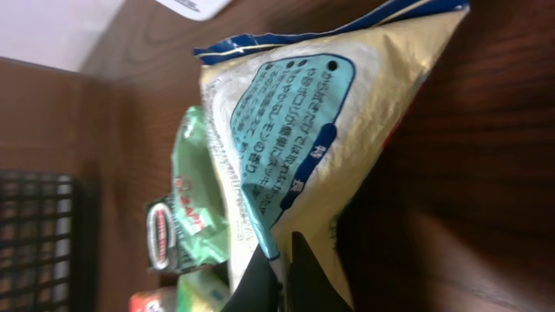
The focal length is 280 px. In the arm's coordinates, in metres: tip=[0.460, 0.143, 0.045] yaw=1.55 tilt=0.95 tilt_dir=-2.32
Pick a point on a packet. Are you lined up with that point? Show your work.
Packet: pixel (309, 94)
Spot straight below the gripper: (360, 240)
Error right in the image ≈ 0.011 m (measured parallel to the ground, though from here the point appears left of the landing spot)
Error up in the image ≈ 0.056 m
Image right, in the arm's axes = (cos(yaw), sin(yaw)) = (cos(1.55), sin(1.55)) = (0.021, 1.000)
Image up, in the arm's axes = (-sin(yaw), cos(yaw)) = (-1.000, 0.021)
Move = error right × image right + error up × image up = 0.011 × (0.021, 1.000) + 0.056 × (-1.000, 0.021) = (-0.056, 0.012) m
Target = tip + move = (0.460, 0.143) + (-0.056, 0.012) = (0.404, 0.155) m
Length of the move = √((-0.056)² + 0.012²) = 0.057 m
Lined up (within 0.02 m)? 0.057 ≥ 0.02, so no
